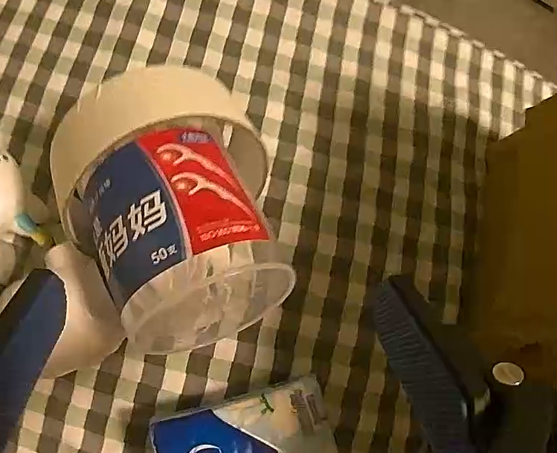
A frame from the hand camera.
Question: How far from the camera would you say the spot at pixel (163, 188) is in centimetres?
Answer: 13.6 cm

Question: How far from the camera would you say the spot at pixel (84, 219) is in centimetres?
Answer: 15.3 cm

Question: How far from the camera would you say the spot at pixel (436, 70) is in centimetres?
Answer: 25.4 cm

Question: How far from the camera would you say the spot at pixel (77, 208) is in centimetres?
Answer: 15.0 cm

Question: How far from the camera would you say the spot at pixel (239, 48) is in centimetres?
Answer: 22.9 cm

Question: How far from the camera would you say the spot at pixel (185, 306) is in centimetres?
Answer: 13.7 cm

